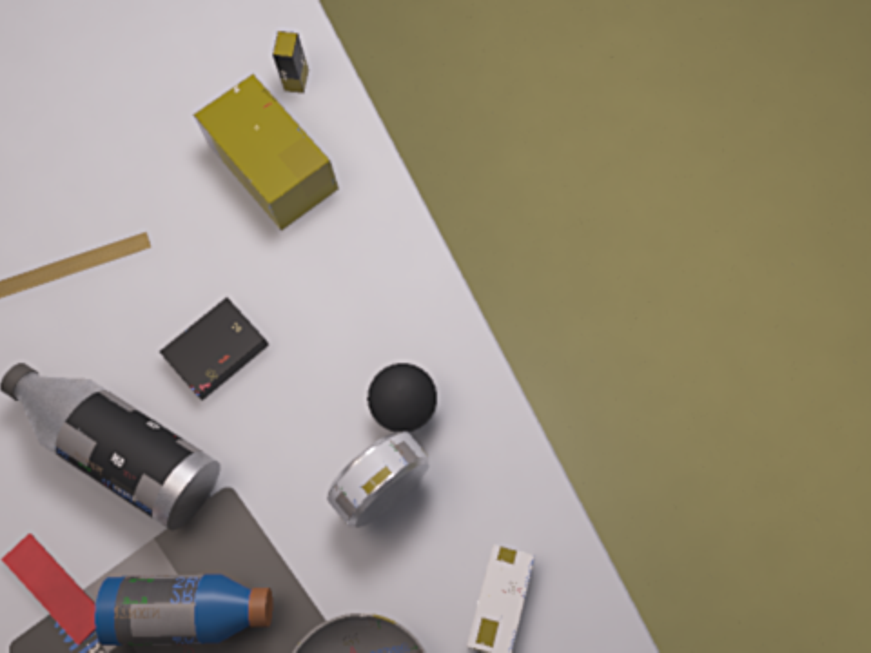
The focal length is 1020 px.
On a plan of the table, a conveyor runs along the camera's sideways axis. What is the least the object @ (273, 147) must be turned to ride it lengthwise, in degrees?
approximately 51°

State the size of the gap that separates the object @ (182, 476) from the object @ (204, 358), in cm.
approximately 4 cm

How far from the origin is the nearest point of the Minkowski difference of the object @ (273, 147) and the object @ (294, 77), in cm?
approximately 2 cm

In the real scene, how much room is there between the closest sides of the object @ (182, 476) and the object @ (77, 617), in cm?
approximately 7 cm

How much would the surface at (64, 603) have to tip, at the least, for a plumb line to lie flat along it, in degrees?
approximately 90°

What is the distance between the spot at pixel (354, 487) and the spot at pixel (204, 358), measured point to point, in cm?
approximately 20 cm

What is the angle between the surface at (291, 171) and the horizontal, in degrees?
approximately 1°

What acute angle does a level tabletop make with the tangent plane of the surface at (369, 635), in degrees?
approximately 41°

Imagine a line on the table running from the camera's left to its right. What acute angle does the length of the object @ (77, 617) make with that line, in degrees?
approximately 44°

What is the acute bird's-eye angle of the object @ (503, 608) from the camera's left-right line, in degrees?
approximately 74°

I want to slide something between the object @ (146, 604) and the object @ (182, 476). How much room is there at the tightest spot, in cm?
approximately 4 cm

